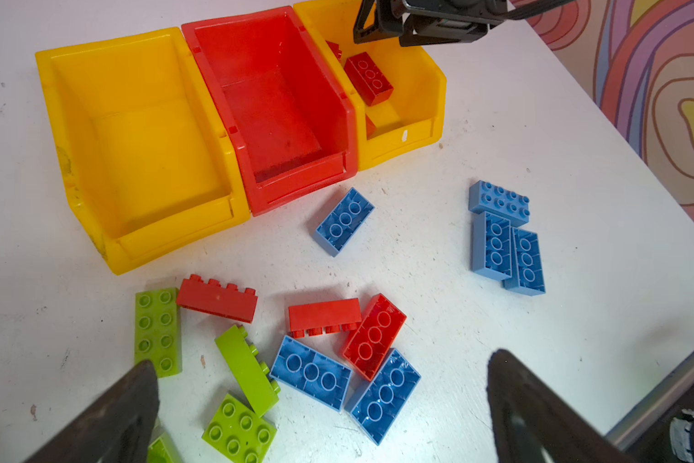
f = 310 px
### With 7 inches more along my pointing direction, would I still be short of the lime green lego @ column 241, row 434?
Nope.

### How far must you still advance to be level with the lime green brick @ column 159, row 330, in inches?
4.7 inches.

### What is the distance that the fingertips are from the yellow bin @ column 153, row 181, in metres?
0.276 metres.

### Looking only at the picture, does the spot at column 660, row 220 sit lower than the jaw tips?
Nope.

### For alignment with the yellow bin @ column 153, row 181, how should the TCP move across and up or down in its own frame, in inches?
Left: 6.0 inches; down: 1.3 inches.

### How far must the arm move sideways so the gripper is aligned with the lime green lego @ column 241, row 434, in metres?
Left: 0.048 metres.

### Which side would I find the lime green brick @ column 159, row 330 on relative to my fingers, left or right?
Left.

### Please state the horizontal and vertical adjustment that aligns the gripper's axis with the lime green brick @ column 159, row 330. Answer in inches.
Left: 4.6 inches; down: 4.3 inches.

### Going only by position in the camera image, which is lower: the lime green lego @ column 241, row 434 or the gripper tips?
The lime green lego @ column 241, row 434.

